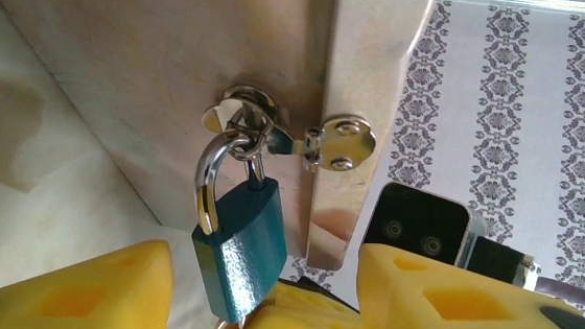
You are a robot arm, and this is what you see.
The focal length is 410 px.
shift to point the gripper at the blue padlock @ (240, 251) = Left by 0.5 cm; up by 0.8 cm
